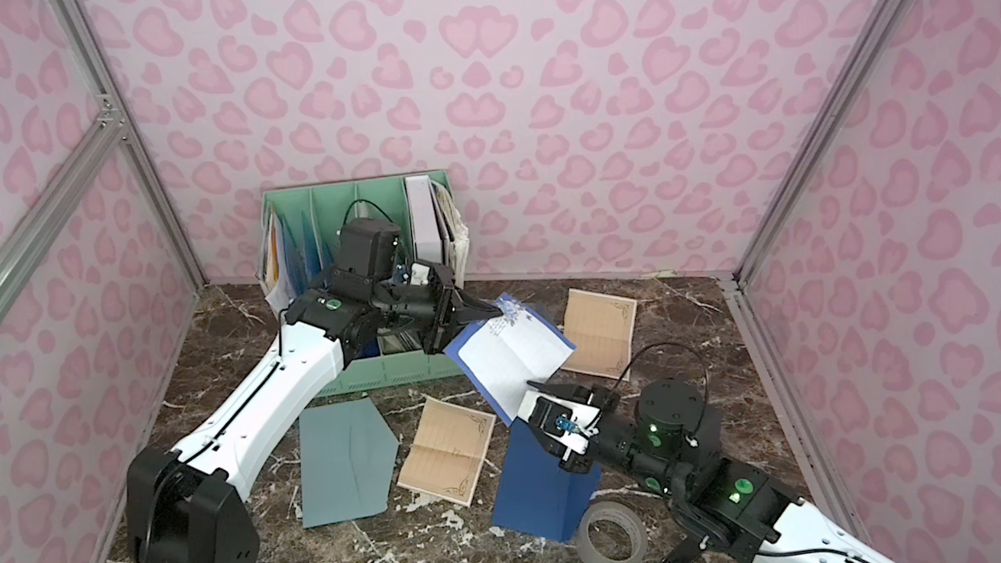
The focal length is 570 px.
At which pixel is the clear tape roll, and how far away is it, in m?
(610, 539), 0.879 m
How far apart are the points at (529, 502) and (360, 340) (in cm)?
46.5
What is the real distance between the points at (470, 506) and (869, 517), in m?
0.654
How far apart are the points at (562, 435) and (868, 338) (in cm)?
69.5
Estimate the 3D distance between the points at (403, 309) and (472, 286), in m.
0.566
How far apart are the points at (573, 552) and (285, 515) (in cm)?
45.3
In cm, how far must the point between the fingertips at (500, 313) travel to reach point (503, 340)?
3.8
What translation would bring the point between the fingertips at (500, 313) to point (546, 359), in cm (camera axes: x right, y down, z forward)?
6.0, 6.0, 0.0
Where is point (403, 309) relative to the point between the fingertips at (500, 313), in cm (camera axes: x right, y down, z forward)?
-12.2, -0.4, -7.0
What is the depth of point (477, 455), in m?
0.968
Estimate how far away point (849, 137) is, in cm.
96.0
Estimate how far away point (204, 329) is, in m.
1.154
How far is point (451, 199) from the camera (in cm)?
99.1
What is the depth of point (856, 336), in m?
0.956
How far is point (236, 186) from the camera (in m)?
1.096
